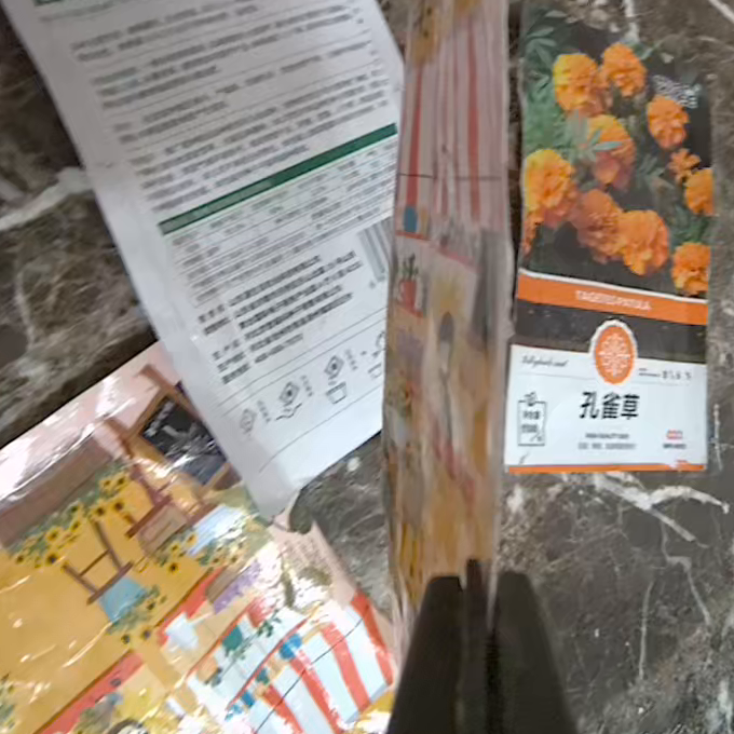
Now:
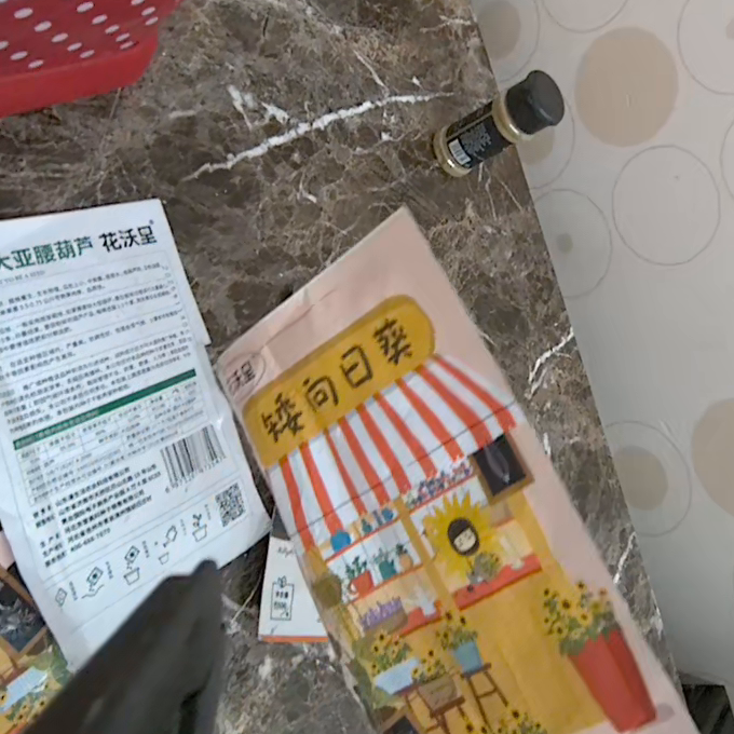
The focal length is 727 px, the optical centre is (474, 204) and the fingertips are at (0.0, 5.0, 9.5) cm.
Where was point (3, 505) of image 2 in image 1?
[155, 307]
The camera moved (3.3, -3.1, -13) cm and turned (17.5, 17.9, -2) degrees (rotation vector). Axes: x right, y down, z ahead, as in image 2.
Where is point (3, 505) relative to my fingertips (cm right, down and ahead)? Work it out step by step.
Match in image 1: (155, 307)
Lens distortion: small
Corrected for the turn = (155, 307) rotated by (-17.5, -17.9, 2) degrees = (-243, 591)
Shift in x = -243 − 3 = -246 px
Pixels from centre = -243 − 474 = -717 px
Depth = (focal length × move right − pixels from centre × move ahead) ÷ shift = (727 × 3.3 − (-717) × (-13)) ÷ (-246) = (2399.1 − 9321) ÷ (-246) = -6921.9 ÷ (-246) = 28.1 cm
Right of the camera ≈ -18.2 cm
Down from the camera ≈ 10.9 cm
Offset = (right, down, depth) − fingertips = (-18.2, 10.9, 28.1) − (0.0, 5.0, 9.5) = (-18.2, 5.9, 18.6) cm
Between the fingers? no
